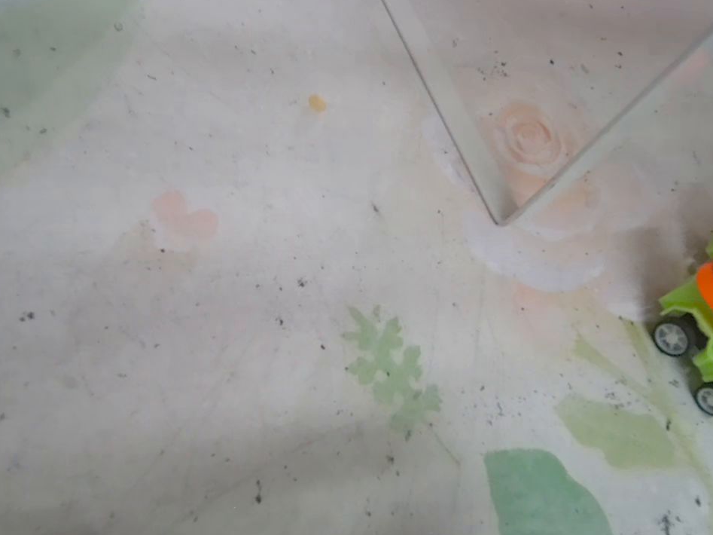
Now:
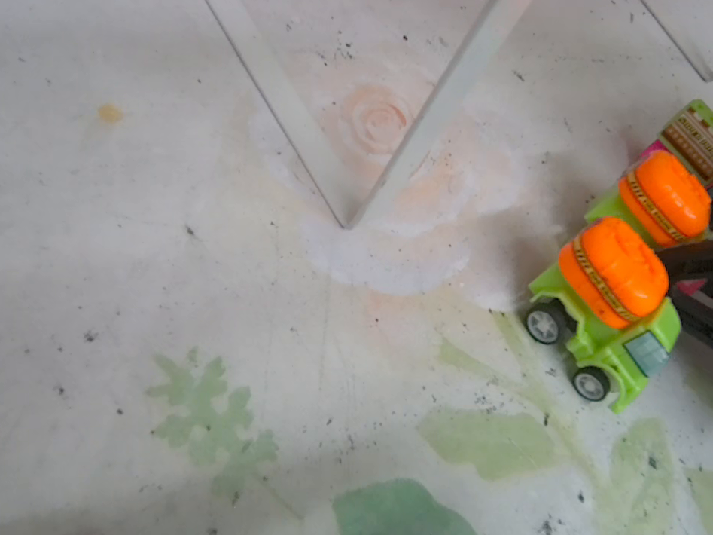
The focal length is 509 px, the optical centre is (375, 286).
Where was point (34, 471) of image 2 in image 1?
[262, 381]
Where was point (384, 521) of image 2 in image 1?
[525, 482]
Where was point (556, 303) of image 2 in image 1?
[688, 318]
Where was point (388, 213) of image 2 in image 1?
[534, 217]
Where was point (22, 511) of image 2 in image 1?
[254, 411]
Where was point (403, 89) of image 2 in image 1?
[549, 108]
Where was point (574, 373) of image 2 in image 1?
[697, 387]
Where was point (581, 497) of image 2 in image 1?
[698, 501]
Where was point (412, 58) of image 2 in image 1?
[557, 81]
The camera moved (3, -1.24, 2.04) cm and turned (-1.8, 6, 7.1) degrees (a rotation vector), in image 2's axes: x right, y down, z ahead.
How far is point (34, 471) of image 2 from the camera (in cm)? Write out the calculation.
Same point in image 1: (262, 381)
Lens distortion: small, but non-square pixels can throw off triangulation
Depth ≈ 10.1 cm
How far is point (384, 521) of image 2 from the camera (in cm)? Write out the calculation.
Same point in image 1: (525, 482)
Lens distortion: small, but non-square pixels can throw off triangulation
Depth ≈ 12.5 cm
